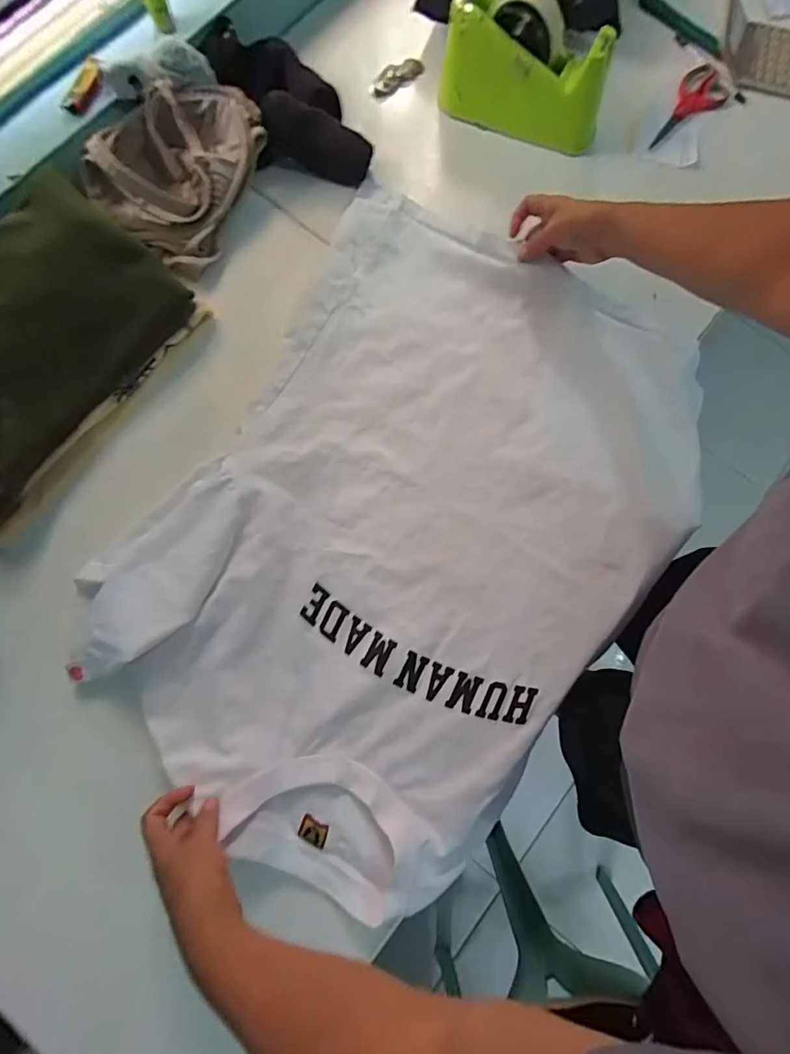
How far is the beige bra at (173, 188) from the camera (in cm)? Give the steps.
Edges: (242, 92), (124, 227)
True size: about 20.6 cm
Size in pixels = sqrt((242 - 124)^2 + (227 - 92)^2) = 179 px
Focal length: about 470 px
Distance = focal length * true size / size in pixels = 470 * 20.6 / 179 = 54.1 cm
